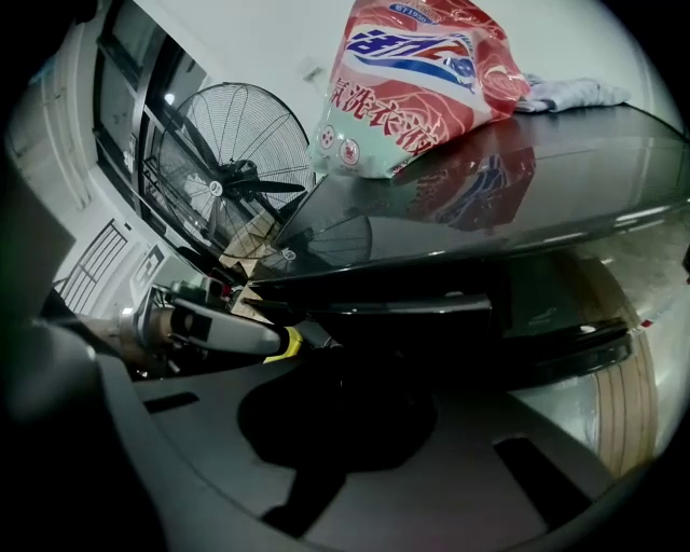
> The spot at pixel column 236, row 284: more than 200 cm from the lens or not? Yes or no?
Yes
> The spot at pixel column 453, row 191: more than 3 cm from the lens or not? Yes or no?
Yes
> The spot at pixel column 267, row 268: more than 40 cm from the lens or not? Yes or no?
No
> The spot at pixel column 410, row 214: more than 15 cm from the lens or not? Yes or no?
No
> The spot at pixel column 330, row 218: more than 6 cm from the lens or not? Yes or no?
Yes
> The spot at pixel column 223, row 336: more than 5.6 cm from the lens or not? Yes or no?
Yes
